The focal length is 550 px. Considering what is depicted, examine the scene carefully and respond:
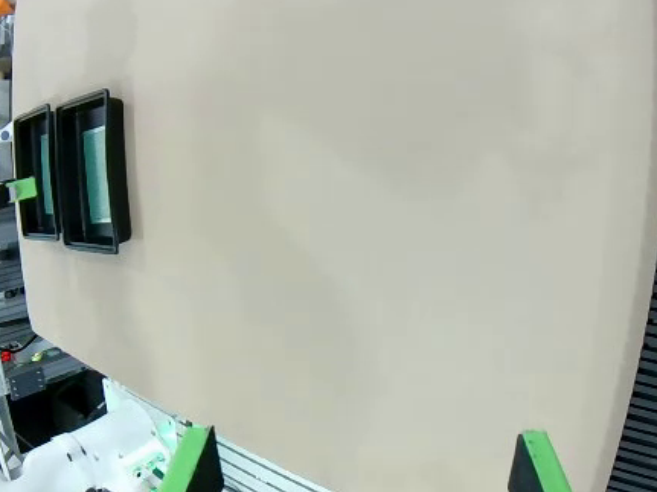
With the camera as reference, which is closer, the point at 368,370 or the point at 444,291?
the point at 444,291

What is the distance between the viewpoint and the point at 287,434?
0.51 m

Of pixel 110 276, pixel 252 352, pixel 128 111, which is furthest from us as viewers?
pixel 110 276

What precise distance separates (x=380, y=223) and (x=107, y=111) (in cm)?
36.0

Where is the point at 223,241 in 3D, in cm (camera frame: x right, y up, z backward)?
(-10.2, 0.5, -52.1)

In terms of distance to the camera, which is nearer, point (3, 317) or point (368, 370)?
point (368, 370)

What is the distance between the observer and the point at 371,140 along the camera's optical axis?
1.316 feet

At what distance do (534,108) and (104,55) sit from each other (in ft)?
1.69

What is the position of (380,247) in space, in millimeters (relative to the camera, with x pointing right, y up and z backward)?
(39, -1, -413)

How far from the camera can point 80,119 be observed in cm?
64.0

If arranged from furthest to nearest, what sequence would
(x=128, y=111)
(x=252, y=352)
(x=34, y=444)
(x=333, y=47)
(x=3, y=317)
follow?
(x=34, y=444), (x=3, y=317), (x=128, y=111), (x=252, y=352), (x=333, y=47)

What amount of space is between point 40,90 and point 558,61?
72.6cm

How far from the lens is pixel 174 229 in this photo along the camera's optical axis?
56.6cm

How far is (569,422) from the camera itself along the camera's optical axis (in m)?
0.34

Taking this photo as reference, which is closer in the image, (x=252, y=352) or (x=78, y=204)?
(x=252, y=352)

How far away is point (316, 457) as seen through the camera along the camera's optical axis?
0.49m

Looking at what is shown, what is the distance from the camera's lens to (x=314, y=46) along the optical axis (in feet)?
1.37

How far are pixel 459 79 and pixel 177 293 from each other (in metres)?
0.38

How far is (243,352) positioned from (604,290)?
1.143 ft

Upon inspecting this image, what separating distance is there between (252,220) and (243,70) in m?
0.14

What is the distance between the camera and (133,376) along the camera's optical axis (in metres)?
0.68

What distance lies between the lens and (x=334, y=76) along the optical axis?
0.41 m

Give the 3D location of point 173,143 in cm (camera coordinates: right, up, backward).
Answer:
(-16.1, 10.7, -54.4)
